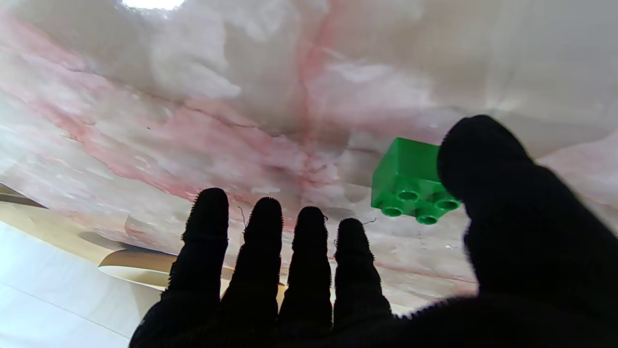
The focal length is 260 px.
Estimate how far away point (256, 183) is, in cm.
17.8
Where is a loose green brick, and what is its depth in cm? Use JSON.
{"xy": [410, 181], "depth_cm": 10.5}
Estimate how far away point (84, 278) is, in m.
0.437
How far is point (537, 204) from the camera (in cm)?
5.4
